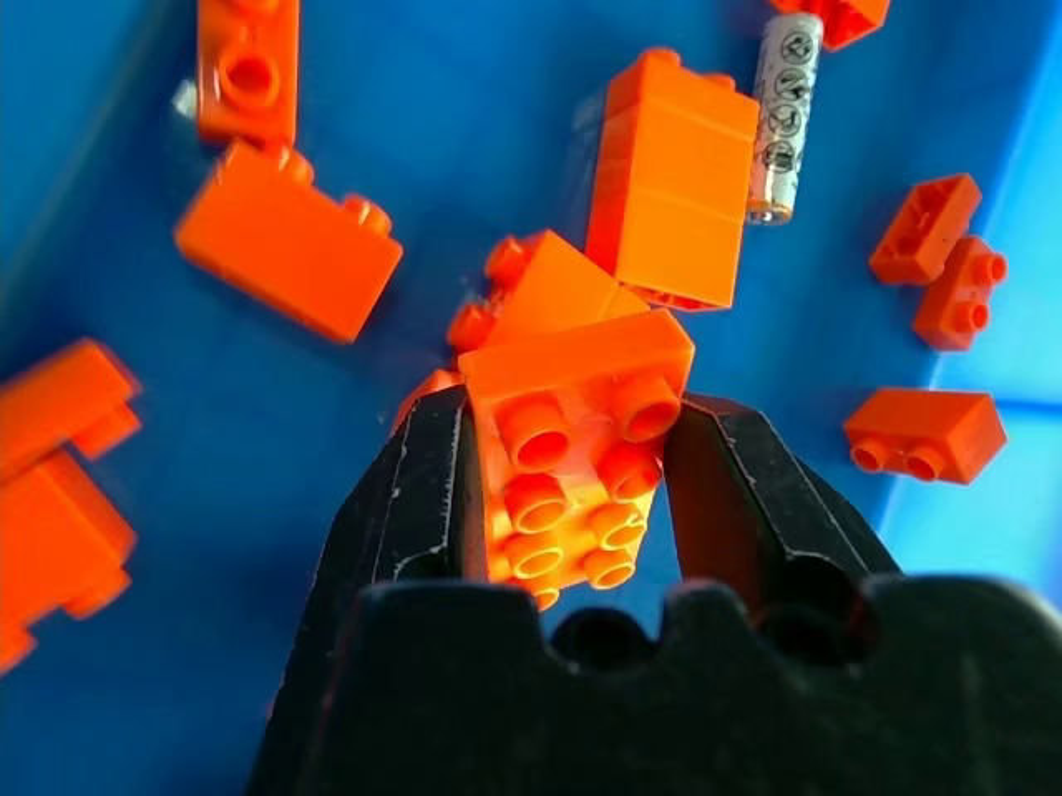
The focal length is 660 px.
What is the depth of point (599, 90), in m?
0.14
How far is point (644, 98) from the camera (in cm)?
12.6
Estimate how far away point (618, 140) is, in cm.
13.1
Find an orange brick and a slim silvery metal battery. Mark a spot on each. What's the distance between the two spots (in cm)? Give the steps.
Orange brick: pixel (926, 435), depth ≈ 15.8 cm
Slim silvery metal battery: pixel (790, 48), depth ≈ 15.0 cm
Gap across the image ≈ 9.7 cm
Depth gap = 15.8 - 15.0 = 0.8 cm
Total distance = √(gap across the image² + depth gap²) = √(9.7² + 0.8²) = 9.7 cm
